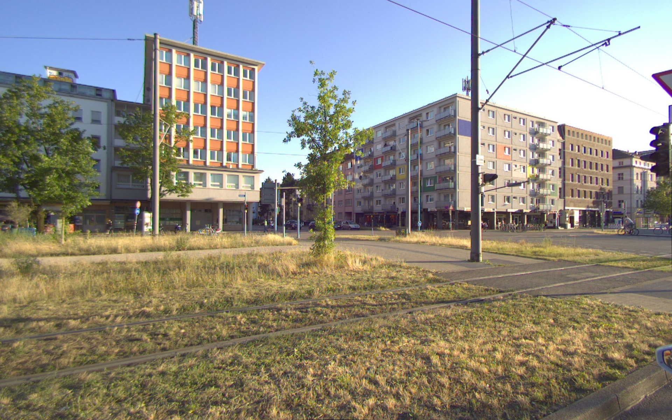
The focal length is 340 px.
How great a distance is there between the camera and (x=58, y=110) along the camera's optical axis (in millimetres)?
31291

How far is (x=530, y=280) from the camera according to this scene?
26.9ft

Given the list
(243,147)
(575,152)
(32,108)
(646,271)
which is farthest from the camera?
(575,152)

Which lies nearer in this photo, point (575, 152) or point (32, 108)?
point (32, 108)

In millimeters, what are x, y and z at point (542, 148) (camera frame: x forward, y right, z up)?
(66700, 39525, 11986)

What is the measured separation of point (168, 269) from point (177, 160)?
122 feet

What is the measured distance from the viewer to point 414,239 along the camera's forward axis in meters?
19.3

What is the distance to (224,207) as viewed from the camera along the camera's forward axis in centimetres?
5224

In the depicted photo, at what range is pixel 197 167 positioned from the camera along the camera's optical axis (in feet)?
143

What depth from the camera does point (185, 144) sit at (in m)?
43.4

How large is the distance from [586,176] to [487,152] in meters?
34.5

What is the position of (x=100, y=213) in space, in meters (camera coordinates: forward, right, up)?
(44.54, -30.69, -0.09)

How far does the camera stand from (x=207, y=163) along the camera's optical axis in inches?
1729

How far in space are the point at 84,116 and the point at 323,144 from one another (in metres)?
47.0

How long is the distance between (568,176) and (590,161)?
9617 millimetres

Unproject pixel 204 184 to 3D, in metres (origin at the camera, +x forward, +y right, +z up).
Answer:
(44.03, -17.16, 3.39)

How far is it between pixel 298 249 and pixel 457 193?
1861 inches

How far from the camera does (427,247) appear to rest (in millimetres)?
14936

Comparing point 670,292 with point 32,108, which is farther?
point 32,108

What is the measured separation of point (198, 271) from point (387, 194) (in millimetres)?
63236

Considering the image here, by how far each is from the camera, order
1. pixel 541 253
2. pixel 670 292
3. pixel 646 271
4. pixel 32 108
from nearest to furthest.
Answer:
pixel 670 292 < pixel 646 271 < pixel 541 253 < pixel 32 108

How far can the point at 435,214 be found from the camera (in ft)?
192

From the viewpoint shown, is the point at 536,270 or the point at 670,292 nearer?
the point at 670,292
